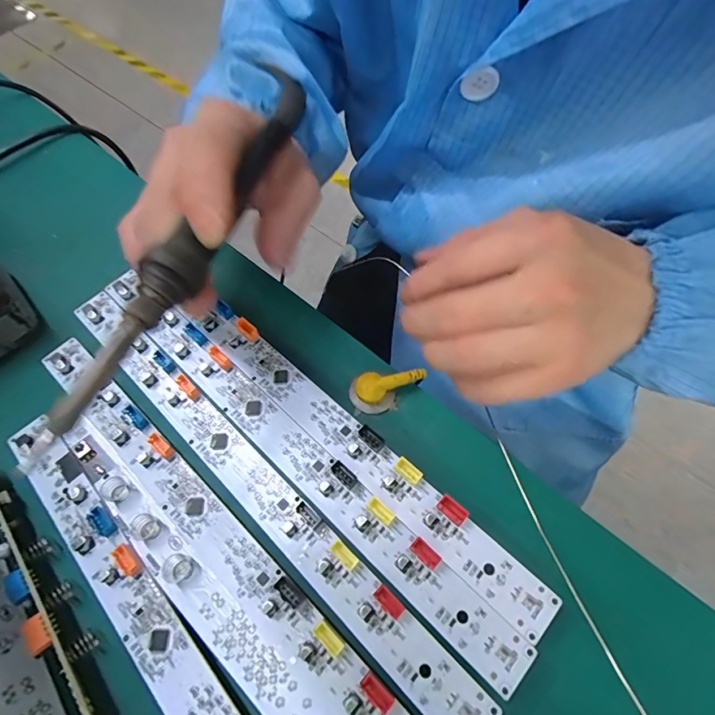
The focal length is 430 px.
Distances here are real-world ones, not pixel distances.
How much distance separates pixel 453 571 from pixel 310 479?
0.07m

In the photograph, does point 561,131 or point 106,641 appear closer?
point 106,641

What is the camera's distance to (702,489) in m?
0.87

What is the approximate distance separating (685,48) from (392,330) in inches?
9.81

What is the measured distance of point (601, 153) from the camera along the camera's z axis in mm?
215

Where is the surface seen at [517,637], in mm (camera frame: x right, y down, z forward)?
(62, 109, 166)

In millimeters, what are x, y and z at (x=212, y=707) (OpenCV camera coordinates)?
(-56, 134, 164)

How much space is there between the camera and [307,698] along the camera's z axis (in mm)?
166

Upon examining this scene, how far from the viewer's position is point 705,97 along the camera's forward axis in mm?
188

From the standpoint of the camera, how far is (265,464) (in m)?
0.21

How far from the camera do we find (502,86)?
0.23m

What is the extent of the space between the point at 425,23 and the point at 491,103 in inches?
2.19

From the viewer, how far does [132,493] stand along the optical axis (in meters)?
0.21

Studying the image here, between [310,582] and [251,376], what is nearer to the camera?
[310,582]

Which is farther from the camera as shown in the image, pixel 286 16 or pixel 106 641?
pixel 286 16

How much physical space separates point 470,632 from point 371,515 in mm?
59

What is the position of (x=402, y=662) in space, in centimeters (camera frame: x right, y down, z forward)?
(1.7, 11.8, 16.6)

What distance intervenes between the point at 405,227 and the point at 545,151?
10.6 centimetres

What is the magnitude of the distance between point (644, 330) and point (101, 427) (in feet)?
0.89

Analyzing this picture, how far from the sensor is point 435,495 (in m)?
0.20

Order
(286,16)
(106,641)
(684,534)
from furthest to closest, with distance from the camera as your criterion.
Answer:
1. (684,534)
2. (286,16)
3. (106,641)

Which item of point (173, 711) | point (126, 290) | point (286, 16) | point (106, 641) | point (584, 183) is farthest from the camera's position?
point (286, 16)

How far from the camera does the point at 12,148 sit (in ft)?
1.15
